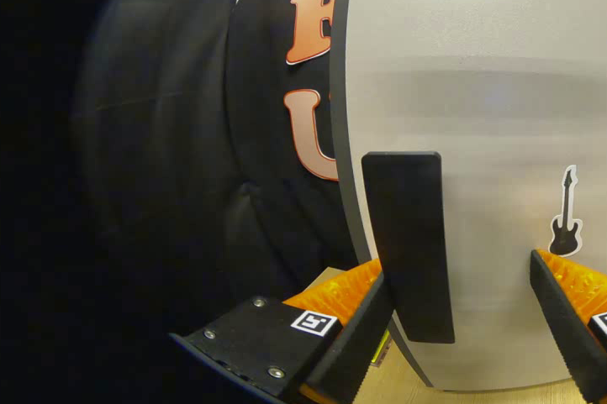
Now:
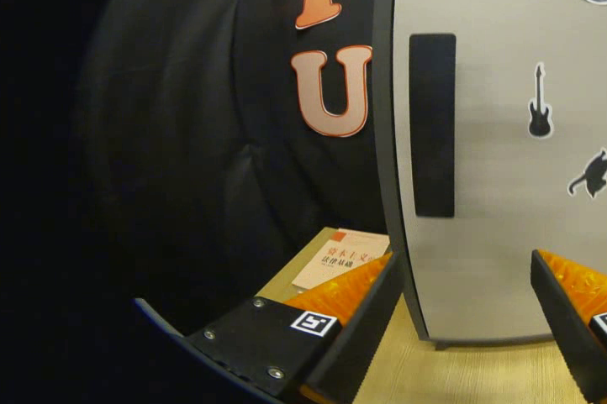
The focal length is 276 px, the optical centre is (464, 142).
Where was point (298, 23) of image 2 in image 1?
[289, 58]
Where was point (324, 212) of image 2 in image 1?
[326, 248]
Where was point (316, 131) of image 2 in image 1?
[314, 174]
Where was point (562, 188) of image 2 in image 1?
hidden
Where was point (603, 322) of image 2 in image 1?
on the gripper
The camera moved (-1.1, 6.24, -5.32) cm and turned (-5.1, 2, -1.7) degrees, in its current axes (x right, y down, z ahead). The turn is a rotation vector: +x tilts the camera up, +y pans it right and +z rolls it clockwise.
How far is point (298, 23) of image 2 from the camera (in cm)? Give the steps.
Match in image 1: (289, 58)
Lens distortion: too large to triangulate
Depth by eye ≈ 62.7 cm
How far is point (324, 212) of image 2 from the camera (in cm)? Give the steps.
Match in image 1: (326, 248)
Lens distortion: too large to triangulate
Depth by eye ≈ 82.5 cm
